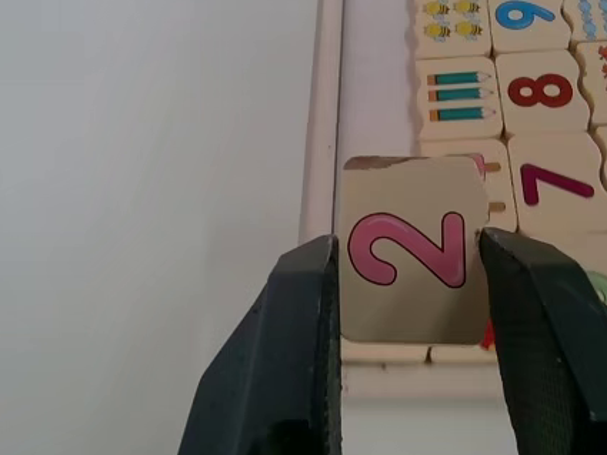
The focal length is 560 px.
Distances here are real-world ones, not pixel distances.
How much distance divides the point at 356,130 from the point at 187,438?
0.144 m

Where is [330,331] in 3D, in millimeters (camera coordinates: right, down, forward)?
(4, 13, 73)

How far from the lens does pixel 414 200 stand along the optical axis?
0.100 meters

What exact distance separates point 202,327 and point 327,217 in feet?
0.164

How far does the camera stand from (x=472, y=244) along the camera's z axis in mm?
97

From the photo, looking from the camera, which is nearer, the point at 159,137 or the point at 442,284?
the point at 442,284

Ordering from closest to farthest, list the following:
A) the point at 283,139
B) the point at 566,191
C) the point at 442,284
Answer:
1. the point at 442,284
2. the point at 566,191
3. the point at 283,139

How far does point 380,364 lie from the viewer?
15.4 centimetres

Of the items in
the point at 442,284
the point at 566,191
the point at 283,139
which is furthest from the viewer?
the point at 283,139

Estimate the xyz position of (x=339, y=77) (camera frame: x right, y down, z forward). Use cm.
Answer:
(1.3, -5.5, 20.4)

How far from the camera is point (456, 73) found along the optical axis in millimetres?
192

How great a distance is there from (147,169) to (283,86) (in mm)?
57

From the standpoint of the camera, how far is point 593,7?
0.194 m

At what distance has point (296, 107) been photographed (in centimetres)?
20.3

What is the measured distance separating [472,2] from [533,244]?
150mm

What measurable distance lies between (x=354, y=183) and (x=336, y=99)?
0.341ft

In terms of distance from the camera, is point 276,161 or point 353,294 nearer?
point 353,294

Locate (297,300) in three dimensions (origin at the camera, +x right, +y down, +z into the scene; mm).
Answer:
(-1, 10, 76)

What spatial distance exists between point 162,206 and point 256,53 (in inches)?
2.82

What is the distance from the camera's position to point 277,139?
19.8cm

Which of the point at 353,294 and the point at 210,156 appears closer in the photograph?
the point at 353,294

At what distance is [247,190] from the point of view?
7.52 inches

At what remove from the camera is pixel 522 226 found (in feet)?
0.531
